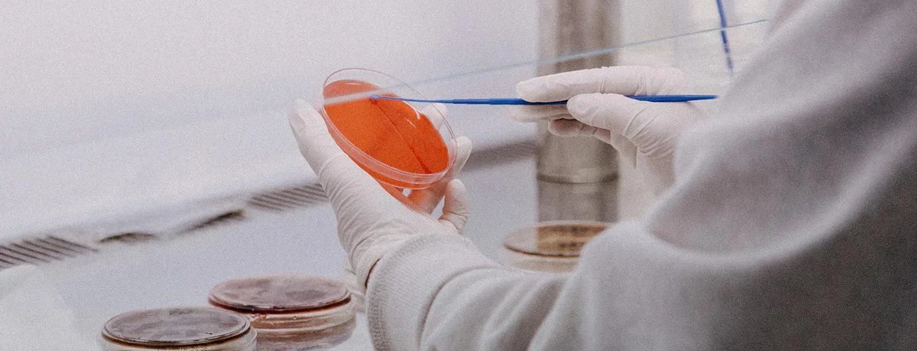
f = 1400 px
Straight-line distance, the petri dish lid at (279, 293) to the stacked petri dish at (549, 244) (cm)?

22 centimetres

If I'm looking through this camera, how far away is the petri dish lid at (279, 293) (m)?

0.86 metres

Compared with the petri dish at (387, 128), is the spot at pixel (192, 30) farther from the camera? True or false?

false

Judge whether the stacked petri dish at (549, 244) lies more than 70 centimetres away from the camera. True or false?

true

